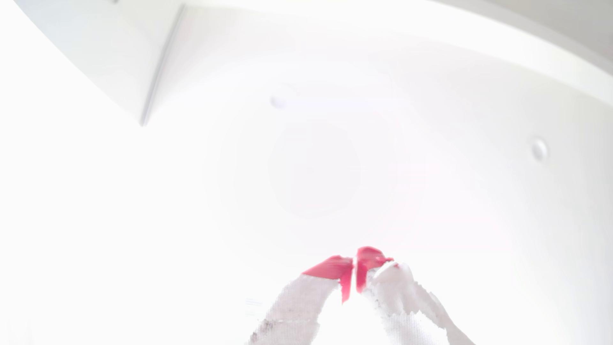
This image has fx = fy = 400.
### distance from camera to the spot at <277, 152>? Tell me briefly.
Around 24.0 cm.

### How far back from the lens is the spot at <259, 29>? Tell me briefly.
Approximately 25.0 cm.

### How far does the spot at <520, 154> lie from the point of view of this shot? Tell me briefly.
Estimated at 24.9 cm.

### Given 52 cm, is the spot at <359, 62> nearer the camera than that?
yes

